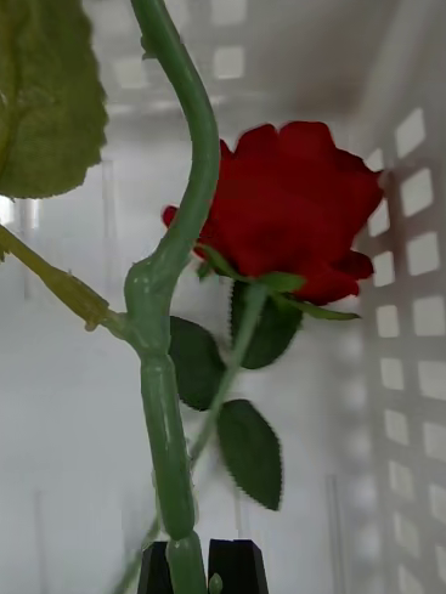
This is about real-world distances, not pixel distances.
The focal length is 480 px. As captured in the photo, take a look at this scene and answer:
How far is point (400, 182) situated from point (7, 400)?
221mm

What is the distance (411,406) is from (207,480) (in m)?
0.11

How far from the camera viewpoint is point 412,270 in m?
0.21

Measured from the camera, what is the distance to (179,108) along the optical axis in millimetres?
259

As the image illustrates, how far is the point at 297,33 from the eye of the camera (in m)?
0.23

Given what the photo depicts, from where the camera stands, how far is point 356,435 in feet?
0.80

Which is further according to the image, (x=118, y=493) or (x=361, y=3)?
(x=118, y=493)

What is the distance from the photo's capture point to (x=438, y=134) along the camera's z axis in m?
0.18

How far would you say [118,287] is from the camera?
0.25 metres

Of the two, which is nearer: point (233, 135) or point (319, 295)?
point (319, 295)

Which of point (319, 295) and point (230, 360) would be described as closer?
point (319, 295)

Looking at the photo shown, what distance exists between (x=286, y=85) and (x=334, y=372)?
0.15 m

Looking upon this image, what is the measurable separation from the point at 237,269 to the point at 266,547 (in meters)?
0.14

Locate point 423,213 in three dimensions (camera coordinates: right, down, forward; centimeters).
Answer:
(8.0, -3.3, 19.7)

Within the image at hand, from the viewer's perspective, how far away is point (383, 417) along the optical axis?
236mm

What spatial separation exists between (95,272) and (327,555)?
0.617 ft

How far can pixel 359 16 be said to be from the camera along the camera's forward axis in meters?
0.21

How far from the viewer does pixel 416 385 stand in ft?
0.69

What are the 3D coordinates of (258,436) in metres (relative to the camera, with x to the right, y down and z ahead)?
(0.017, 0.070, 0.238)

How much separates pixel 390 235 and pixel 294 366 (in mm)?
78

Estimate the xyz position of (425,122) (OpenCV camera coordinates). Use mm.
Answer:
(79, -68, 193)
